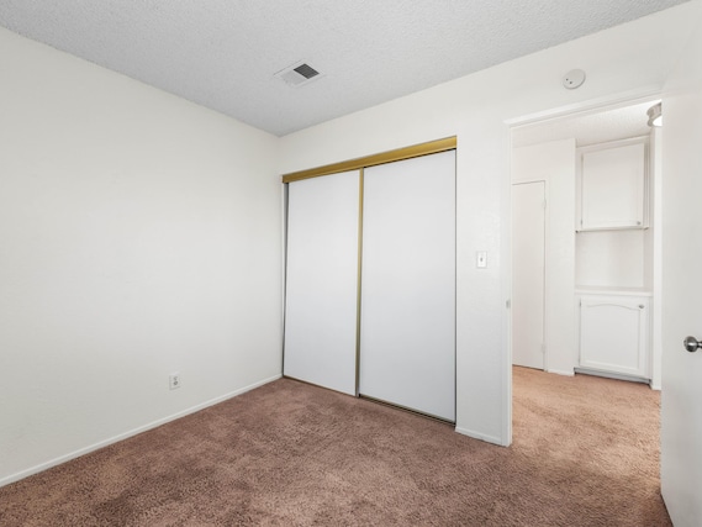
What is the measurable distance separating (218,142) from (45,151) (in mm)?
1166

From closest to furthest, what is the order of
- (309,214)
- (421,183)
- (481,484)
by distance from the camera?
(481,484) → (421,183) → (309,214)

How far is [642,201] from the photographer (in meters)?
3.27

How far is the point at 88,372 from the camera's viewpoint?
2.14 metres

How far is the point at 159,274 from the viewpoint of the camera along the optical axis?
2492 mm

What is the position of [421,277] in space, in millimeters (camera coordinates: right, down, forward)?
(549, 105, 2540)

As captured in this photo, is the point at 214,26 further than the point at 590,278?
No

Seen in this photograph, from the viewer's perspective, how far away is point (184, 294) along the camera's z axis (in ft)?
8.66

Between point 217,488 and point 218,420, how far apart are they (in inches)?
32.3

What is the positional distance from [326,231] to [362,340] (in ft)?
3.43

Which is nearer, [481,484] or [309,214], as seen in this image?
[481,484]

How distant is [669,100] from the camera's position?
1.48m

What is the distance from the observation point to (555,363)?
135 inches

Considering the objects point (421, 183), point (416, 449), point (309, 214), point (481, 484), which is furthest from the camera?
point (309, 214)

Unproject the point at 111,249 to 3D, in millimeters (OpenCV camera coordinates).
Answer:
(-1574, -89, 2244)

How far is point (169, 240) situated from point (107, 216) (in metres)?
0.41

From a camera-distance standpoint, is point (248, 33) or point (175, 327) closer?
point (248, 33)

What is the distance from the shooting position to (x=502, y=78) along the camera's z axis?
210cm

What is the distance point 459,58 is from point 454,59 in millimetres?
30

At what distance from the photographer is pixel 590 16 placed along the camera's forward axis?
1.68 metres

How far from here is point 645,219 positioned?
3259mm

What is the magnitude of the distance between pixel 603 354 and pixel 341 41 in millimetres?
3667

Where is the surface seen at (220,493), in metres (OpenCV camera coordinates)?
(-0.67, 1.18, 1.73)
